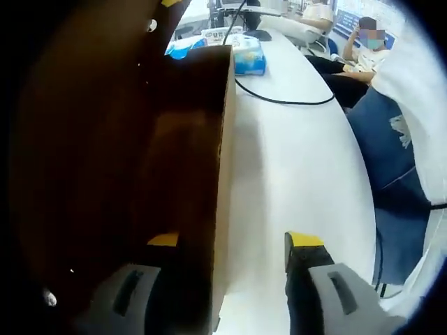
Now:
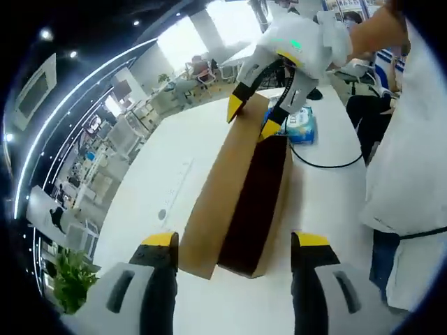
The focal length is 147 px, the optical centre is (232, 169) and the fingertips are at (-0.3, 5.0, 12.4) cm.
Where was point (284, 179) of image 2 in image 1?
[228, 116]
